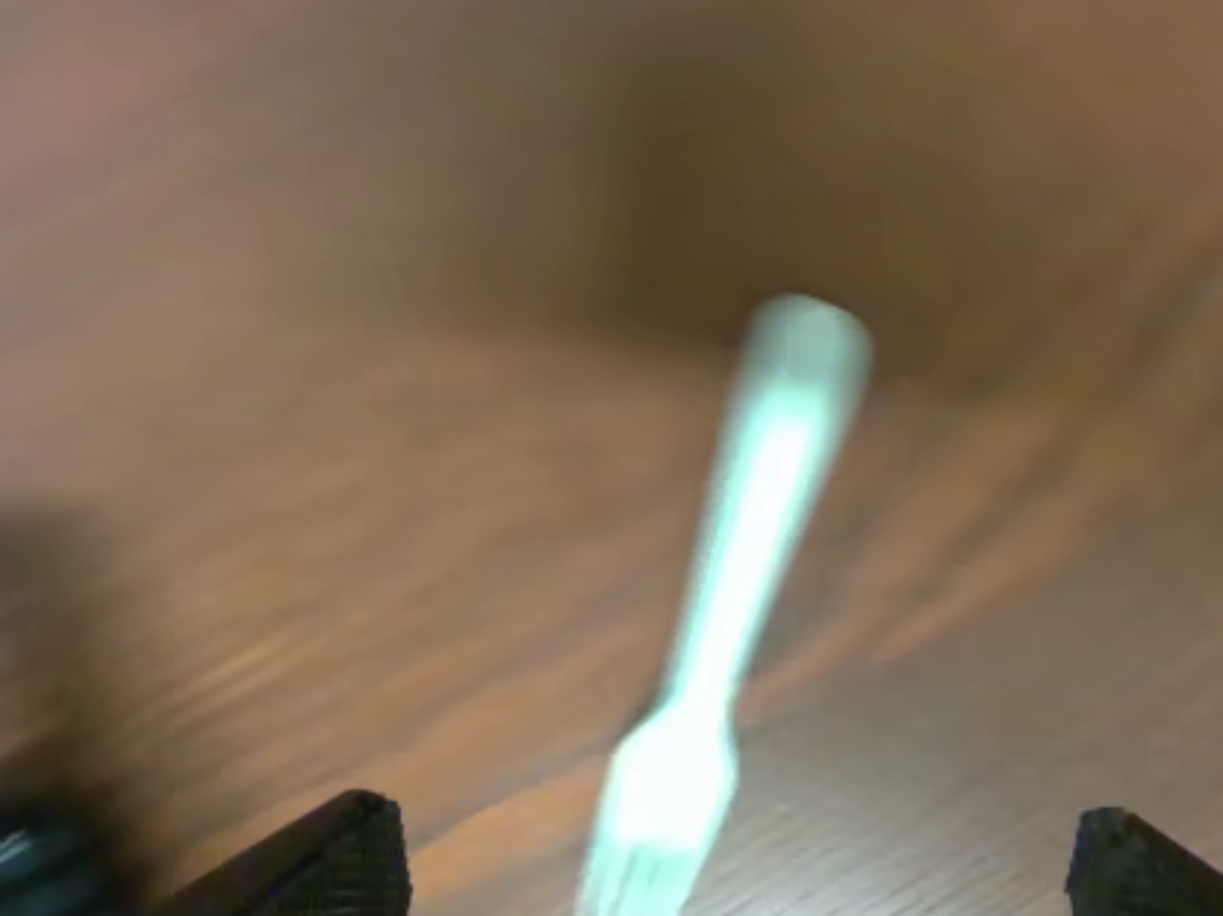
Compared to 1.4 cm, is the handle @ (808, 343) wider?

Yes.

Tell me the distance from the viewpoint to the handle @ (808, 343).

24.3 cm.

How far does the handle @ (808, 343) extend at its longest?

10.7 cm.

